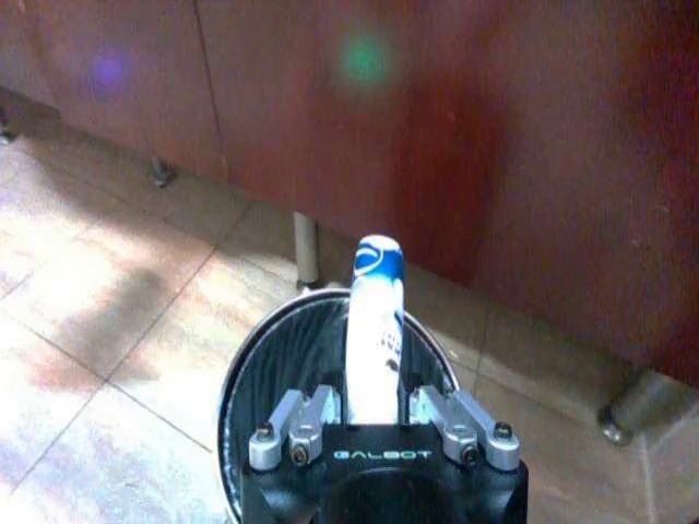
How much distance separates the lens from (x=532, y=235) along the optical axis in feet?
1.576

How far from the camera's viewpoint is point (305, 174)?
58.5 centimetres

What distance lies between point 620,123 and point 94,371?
0.892 metres

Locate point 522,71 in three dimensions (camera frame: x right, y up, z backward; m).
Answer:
(0.191, 0.168, -0.395)

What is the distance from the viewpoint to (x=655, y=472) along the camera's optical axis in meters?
0.622

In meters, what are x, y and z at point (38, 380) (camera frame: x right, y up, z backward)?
(-0.593, -0.154, -0.665)

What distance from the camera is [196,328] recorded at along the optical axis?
762 millimetres

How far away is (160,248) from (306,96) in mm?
581

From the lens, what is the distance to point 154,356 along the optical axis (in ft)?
2.342

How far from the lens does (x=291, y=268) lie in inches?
34.59

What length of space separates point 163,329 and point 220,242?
0.227 m

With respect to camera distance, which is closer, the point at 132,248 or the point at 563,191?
the point at 563,191

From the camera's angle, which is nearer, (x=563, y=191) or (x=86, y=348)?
(x=563, y=191)

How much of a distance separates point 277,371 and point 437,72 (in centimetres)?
34.0

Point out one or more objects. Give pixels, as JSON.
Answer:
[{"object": "tube", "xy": [375, 317]}]

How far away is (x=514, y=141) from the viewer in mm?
434

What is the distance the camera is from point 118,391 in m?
0.666

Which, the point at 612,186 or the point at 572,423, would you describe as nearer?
the point at 612,186
